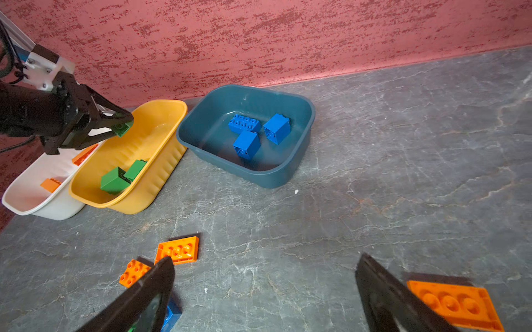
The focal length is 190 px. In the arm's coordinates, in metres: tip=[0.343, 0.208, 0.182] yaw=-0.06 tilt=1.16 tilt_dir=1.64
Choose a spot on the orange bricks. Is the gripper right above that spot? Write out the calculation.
Orange bricks: at (452, 304)
Where the gripper would land: (301, 296)
Error right in the picture ≈ 0.146 m
Error up in the picture ≈ -0.011 m
Picture right, in the arm's axes = (cos(yaw), sin(yaw)) = (cos(-0.06), sin(-0.06)) = (0.998, -0.060)
Picture up, in the arm's axes = (-sin(yaw), cos(yaw)) = (0.060, 0.998)
Move = error right · picture right + error up · picture up = 0.146 · (0.998, -0.060) + (-0.011) · (0.060, 0.998) = (0.145, -0.020) m
Target = tip + move = (0.343, 0.208) + (0.145, -0.020) = (0.488, 0.188) m
Length of the move = √(0.145² + (-0.020)²) = 0.146 m
Lined up (within 0.02 m)? 0.146 ≥ 0.02, so no
